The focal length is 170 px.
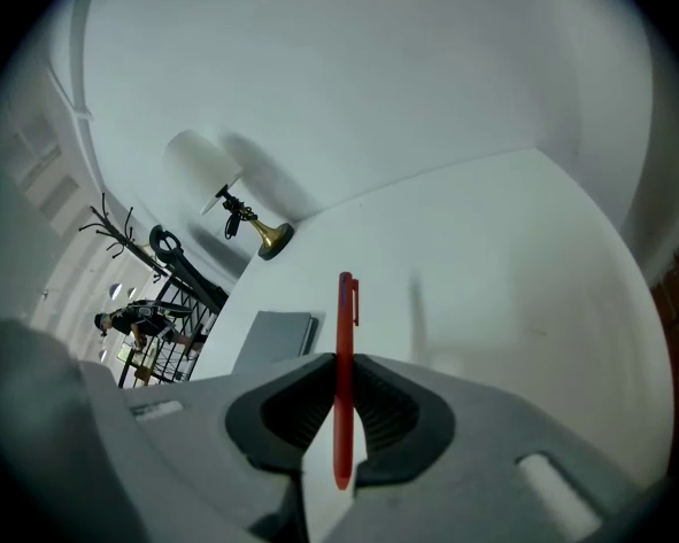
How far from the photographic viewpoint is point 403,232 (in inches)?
9.73

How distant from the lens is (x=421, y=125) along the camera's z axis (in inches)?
9.30

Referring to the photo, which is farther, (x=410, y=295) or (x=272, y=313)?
(x=272, y=313)

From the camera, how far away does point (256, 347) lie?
255 millimetres

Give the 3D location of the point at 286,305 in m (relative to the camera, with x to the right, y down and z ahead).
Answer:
(-0.096, 0.063, 0.306)

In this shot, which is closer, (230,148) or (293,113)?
(293,113)

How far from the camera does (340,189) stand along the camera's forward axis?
40.8cm

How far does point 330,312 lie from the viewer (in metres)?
0.237

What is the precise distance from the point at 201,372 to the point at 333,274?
0.453 metres

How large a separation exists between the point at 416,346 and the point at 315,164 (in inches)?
16.18

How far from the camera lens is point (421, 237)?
223 mm

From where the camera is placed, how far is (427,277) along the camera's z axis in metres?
0.184

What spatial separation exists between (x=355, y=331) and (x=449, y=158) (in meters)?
0.355

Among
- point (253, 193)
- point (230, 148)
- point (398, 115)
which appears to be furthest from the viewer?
point (253, 193)

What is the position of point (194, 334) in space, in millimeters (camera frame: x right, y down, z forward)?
(-1117, 493, 1080)

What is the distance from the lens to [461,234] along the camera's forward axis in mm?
187

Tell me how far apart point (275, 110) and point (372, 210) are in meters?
0.305

